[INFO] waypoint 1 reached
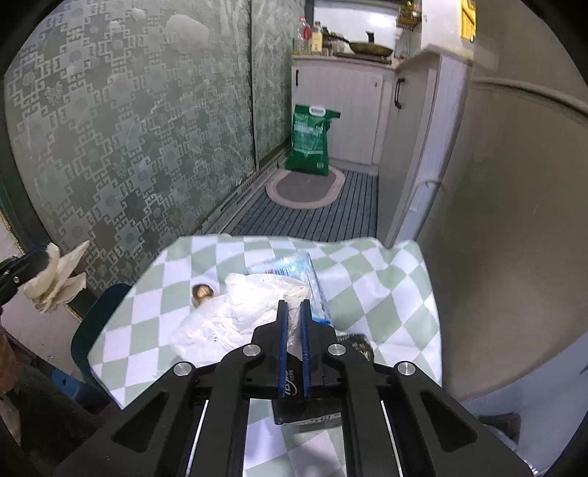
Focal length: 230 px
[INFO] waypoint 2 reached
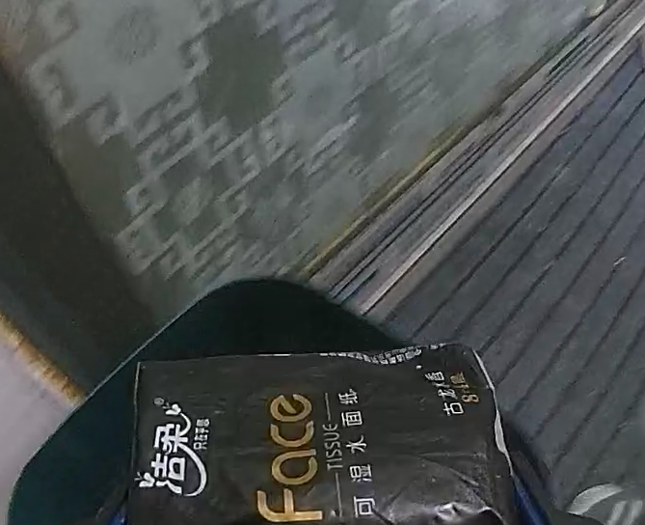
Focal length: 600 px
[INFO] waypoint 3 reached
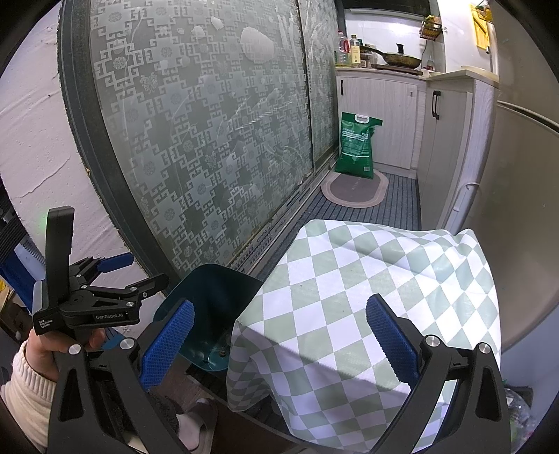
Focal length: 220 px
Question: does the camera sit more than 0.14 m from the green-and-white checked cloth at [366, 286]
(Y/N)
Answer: Y

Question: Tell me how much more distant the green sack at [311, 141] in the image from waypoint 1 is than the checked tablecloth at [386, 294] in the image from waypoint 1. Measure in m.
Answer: Estimated 1.045 m.

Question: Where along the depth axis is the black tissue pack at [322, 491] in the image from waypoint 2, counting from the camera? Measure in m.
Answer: Maybe 0.095 m.

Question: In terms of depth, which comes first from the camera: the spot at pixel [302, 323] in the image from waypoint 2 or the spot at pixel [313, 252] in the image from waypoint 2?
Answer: The spot at pixel [302, 323] in the image from waypoint 2 is the nearer one.

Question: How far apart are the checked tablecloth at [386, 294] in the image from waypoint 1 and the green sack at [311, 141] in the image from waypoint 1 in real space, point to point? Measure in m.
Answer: About 1.237 m.

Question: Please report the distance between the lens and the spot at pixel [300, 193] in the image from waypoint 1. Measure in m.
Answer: 1.162 m or so.

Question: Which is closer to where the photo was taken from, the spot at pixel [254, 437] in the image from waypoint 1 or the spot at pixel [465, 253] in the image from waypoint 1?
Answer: The spot at pixel [254, 437] in the image from waypoint 1 is nearer.

